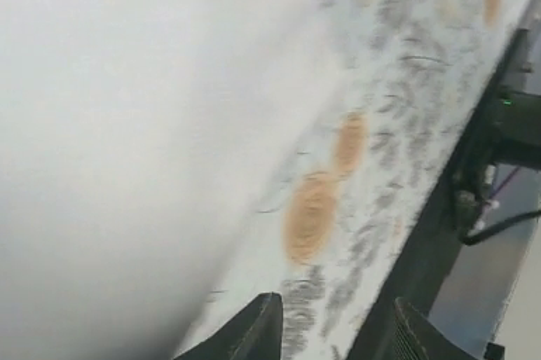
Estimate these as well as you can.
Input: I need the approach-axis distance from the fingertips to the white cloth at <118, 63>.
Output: Approximately 3.7 centimeters
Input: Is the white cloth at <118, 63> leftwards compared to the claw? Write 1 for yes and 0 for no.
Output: 1
